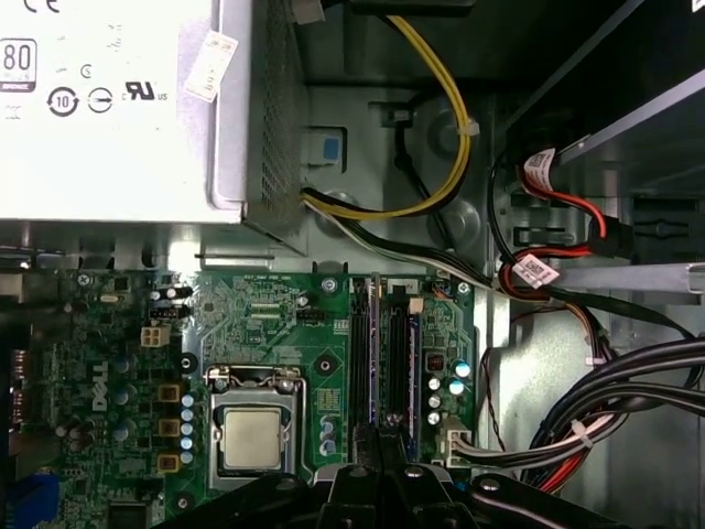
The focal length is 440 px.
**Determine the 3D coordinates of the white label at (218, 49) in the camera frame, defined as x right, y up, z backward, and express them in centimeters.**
(-2.9, 4.9, -9.6)

